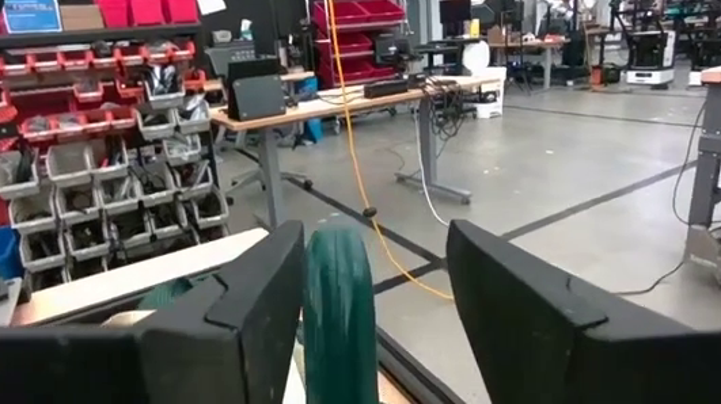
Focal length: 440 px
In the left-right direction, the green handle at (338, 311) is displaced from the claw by 9 mm to the left.
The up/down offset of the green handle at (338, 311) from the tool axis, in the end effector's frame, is 17 mm down.
